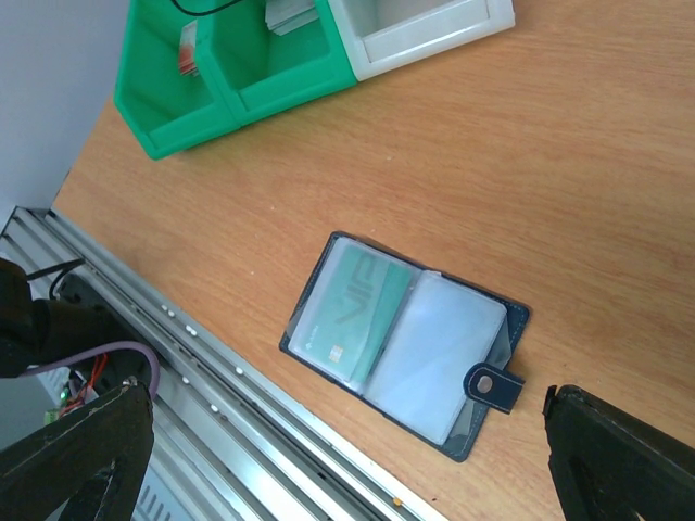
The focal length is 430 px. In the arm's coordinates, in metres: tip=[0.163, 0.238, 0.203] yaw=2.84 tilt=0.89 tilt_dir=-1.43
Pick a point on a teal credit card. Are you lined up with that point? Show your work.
Teal credit card: at (361, 301)
Going straight down, the gripper lands at: (486, 404)
Error right in the image ≈ -0.082 m
Error up in the image ≈ 0.070 m
Image right, in the arm's axes = (cos(yaw), sin(yaw)) = (cos(2.84), sin(2.84)) = (-0.955, 0.297)
Image up, in the arm's axes = (-sin(yaw), cos(yaw)) = (-0.297, -0.955)
Move = error right × image right + error up × image up = -0.082 × (-0.955, 0.297) + 0.070 × (-0.297, -0.955) = (0.058, -0.091) m
Goal = tip + move = (0.163, 0.238) + (0.058, -0.091) = (0.221, 0.147) m
Distance to move = √(0.058² + (-0.091)²) = 0.108 m
Lined up (within 0.02 m)? 0.108 ≥ 0.02, so no
